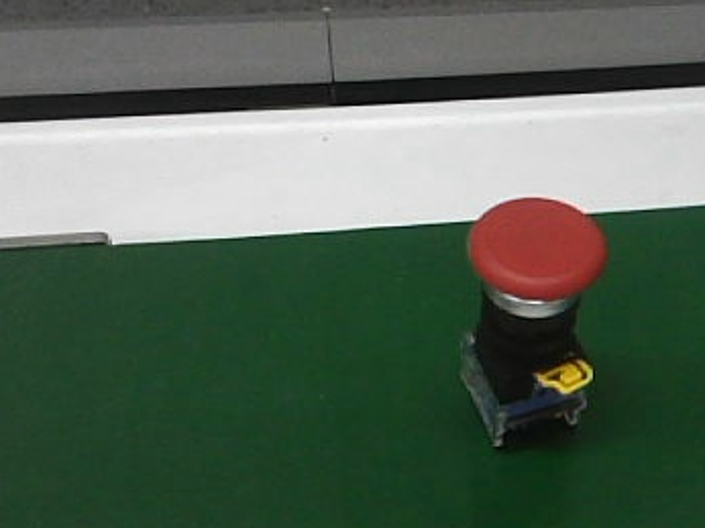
| the red button seen at column 536, row 247_width | 37 mm |
| the red button seen at column 536, row 247 depth | 267 mm |
